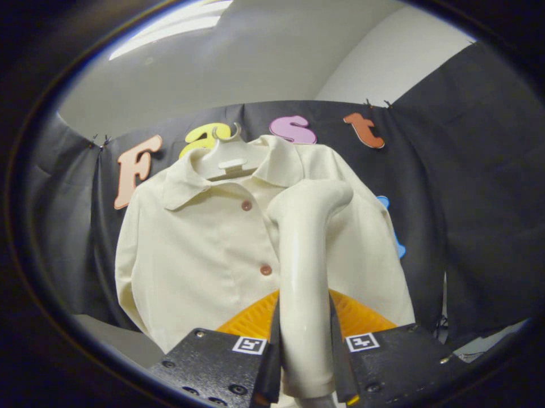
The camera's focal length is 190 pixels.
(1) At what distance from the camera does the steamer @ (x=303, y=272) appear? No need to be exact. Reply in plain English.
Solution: The steamer @ (x=303, y=272) lies at roughly 4 in from the camera.
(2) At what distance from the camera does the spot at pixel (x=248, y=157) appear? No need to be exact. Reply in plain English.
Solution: The spot at pixel (x=248, y=157) lies at roughly 12 in from the camera.
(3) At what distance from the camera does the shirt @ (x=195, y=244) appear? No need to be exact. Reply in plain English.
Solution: The shirt @ (x=195, y=244) lies at roughly 9 in from the camera.
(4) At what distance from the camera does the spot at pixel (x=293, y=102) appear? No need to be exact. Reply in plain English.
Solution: The spot at pixel (x=293, y=102) lies at roughly 35 in from the camera.
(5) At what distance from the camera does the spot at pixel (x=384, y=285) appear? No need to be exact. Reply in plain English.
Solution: The spot at pixel (x=384, y=285) lies at roughly 8 in from the camera.
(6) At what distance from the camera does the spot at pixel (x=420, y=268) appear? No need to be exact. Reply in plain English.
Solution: The spot at pixel (x=420, y=268) lies at roughly 20 in from the camera.
